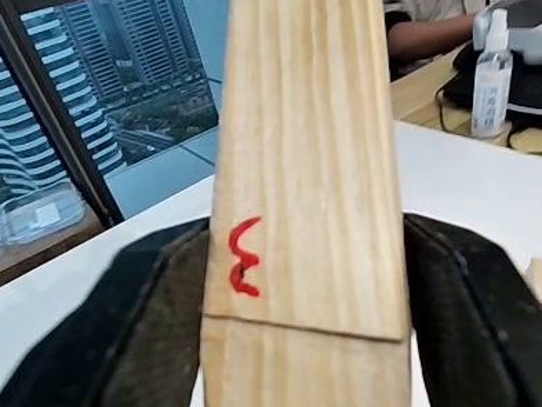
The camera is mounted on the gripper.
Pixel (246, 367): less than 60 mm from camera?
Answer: No.
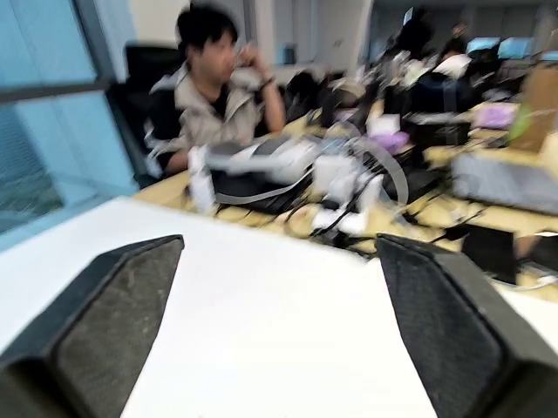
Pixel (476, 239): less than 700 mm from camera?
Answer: Yes.
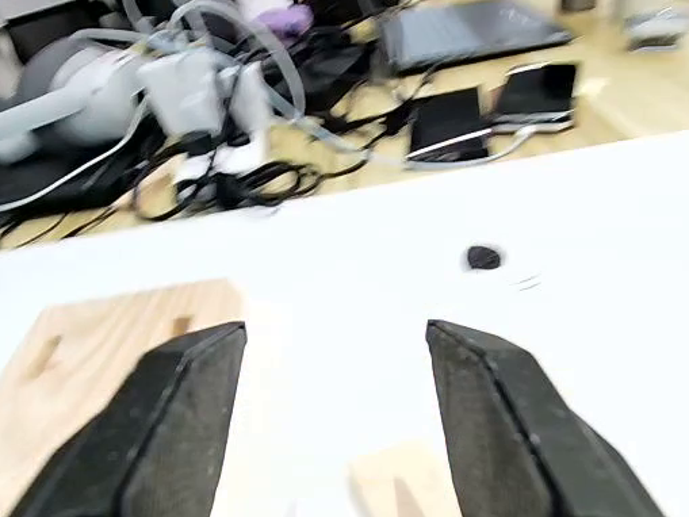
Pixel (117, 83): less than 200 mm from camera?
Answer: No.
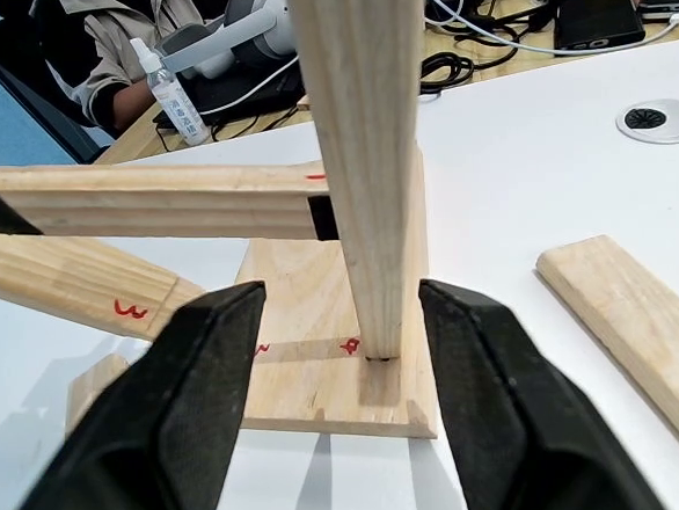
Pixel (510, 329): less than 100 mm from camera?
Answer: Yes.
